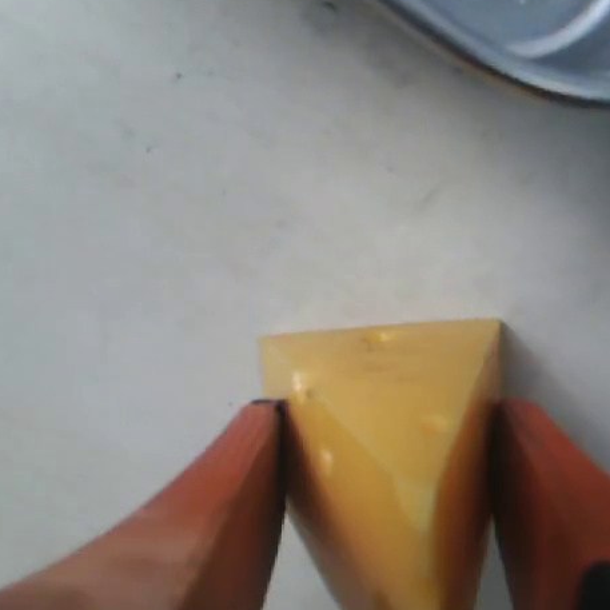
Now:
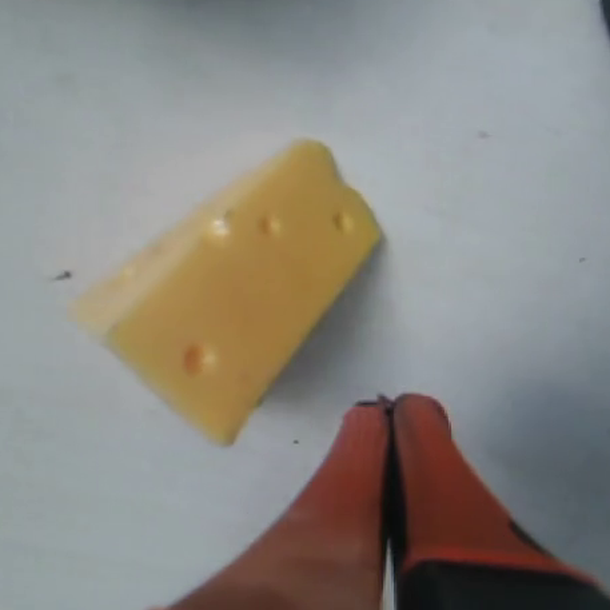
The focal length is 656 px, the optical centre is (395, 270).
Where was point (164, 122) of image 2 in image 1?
[557, 350]
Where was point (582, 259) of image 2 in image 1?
out of view
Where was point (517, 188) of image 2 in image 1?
out of view
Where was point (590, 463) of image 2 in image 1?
out of view
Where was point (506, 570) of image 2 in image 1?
on the gripper
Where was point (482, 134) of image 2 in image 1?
out of view
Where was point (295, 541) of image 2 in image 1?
on the gripper
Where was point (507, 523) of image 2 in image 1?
on the gripper
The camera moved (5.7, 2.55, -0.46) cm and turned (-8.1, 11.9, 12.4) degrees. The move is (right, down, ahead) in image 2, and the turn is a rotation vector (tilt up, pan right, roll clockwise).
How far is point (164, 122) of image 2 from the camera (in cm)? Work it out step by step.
Match in image 1: (557, 350)
Lens distortion: small
Without the rotation = (557, 350) rotated by (8.1, -11.9, -12.4) degrees = (421, 235)
Shift in x = 421 - 164 = 257 px
Pixels from centre = 421 - 395 = 26 px
Depth = (focal length * move right - pixels from centre * move ahead) / shift = (656 * 5.7 - 26 * (-0.46)) / 257 = (3739.2 - (-11.96)) / 257 = 3751.16 / 257 = 14.6 cm
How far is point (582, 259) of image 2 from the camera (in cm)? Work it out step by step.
Match in image 1: out of view, so can't triangulate
Depth ~ 19.0 cm
